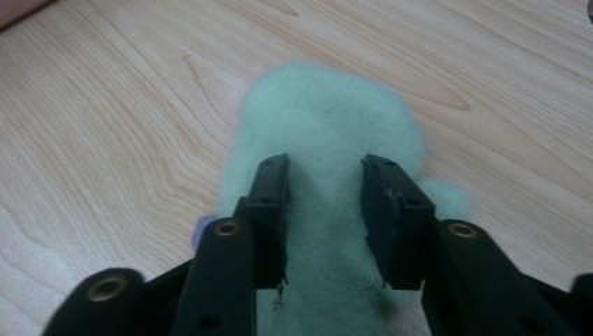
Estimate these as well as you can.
quick check: the pale green fuzzy sock near 329,119 or pixel 102,195 closer to cam?
the pale green fuzzy sock near 329,119
quick check: pixel 53,109 or pixel 340,189 closer to cam?
pixel 340,189
quick check: pixel 369,298 or pixel 246,31 closer to cam?
pixel 369,298
quick check: pixel 336,275 or pixel 272,84 closer to cam?
pixel 336,275
Pixel 246,31 is how far from the pale green fuzzy sock near 329,119? (in cm)
approx. 9.3 cm
Can you estimate how far pixel 336,275 is from pixel 53,109? (in cm)
approx. 14.8 cm
What is the true 3D distance from pixel 369,298 to pixel 272,84? (in cm)
approx. 7.0 cm
How much distance lies between pixel 340,189 and pixel 102,195, point to point? (in cm)
approx. 9.7 cm
